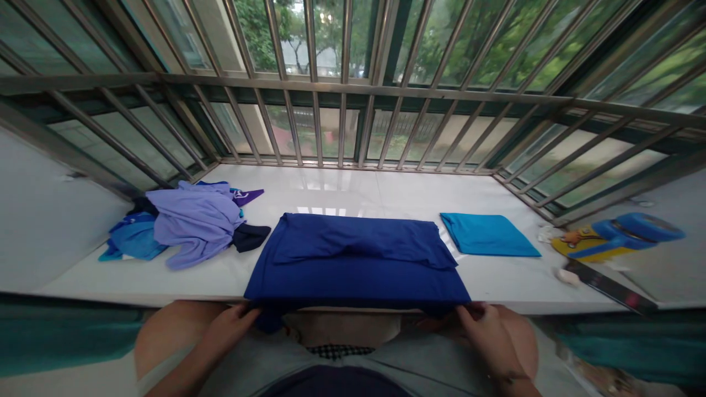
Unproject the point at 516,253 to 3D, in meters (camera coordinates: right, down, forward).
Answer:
(0.508, 0.242, 0.516)

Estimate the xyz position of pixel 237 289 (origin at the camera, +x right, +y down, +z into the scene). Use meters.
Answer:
(-0.264, 0.303, 0.407)

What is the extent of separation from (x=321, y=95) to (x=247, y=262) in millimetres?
761

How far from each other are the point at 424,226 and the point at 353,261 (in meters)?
0.274

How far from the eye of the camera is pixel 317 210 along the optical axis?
4.160 ft

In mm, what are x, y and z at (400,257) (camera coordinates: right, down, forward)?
(147, 237, 476)

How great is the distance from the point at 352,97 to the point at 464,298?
871 mm

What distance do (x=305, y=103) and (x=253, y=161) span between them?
439 mm

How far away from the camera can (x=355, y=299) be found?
429 millimetres

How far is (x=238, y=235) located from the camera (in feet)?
1.618

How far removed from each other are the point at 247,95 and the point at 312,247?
2.358 feet

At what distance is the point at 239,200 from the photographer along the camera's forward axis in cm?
63.5

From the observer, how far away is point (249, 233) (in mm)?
505

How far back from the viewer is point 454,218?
23.73 inches

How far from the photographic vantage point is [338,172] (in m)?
0.908

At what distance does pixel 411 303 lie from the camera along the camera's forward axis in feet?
1.431

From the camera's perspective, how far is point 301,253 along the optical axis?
47.0 centimetres
